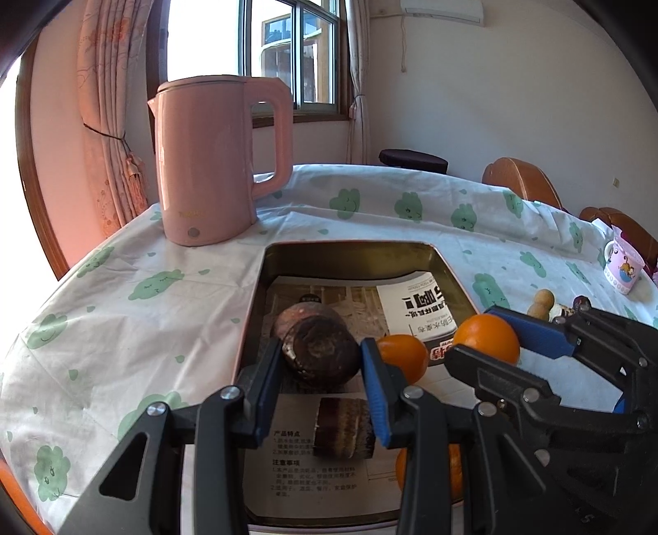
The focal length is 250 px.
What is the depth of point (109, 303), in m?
0.190
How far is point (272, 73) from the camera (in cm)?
116.5
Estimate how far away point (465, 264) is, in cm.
26.5
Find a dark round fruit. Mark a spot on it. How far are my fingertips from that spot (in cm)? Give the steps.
Where the fingertips would meet: pixel (321, 347), depth ≈ 13.1 cm
Dark round fruit: pixel (323, 355), depth ≈ 10.3 cm
Ahead = object depth − fingertip depth = 10.3 − 13.1 = -2.8 cm
Right of the fingertips ≈ 0.1 cm
Down from the fingertips ≈ -0.4 cm
Total distance = √(ahead² + right² + down²) = √((-2.8)² + 0.1² + (-0.4)²) = 2.8 cm
